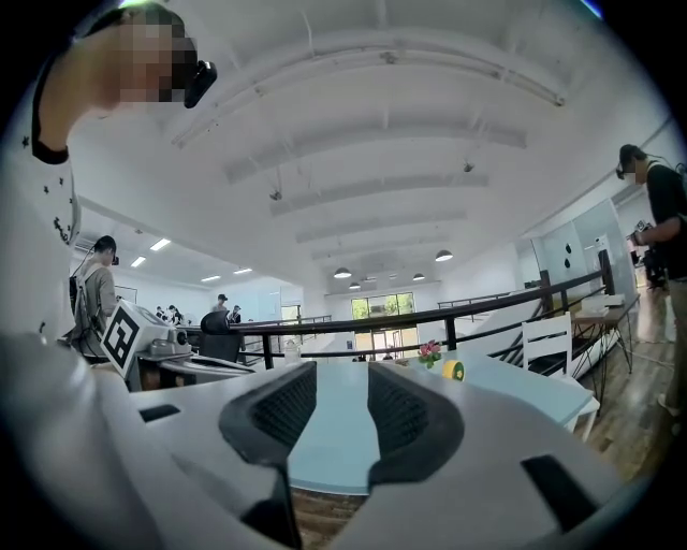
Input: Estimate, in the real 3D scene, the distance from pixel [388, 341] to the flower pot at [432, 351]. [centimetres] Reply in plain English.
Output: Somewhere around 763 centimeters.
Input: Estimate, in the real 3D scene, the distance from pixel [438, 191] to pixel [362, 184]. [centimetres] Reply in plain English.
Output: Somewhere around 197 centimeters.
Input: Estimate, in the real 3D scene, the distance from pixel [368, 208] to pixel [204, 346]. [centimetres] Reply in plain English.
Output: Somewhere around 431 centimeters.
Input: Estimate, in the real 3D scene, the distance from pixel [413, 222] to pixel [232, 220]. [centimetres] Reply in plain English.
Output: Somewhere around 471 centimeters.
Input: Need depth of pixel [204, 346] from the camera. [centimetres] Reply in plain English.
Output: Roughly 95 centimeters.
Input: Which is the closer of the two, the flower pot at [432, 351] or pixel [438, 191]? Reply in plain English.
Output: The closer one is the flower pot at [432, 351].
